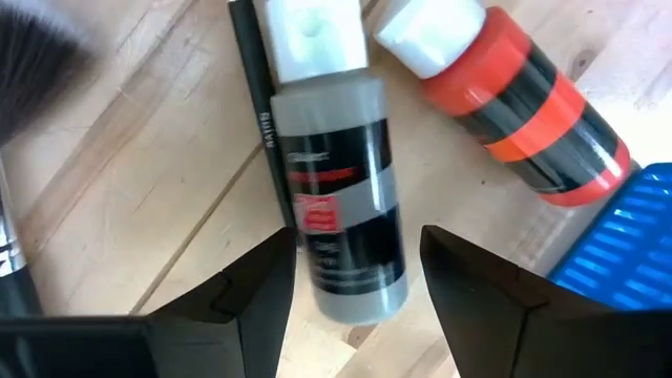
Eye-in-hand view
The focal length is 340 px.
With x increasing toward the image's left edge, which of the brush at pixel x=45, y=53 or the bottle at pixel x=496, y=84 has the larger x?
the brush

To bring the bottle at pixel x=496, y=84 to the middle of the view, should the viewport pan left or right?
right

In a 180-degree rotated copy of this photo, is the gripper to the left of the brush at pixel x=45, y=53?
yes

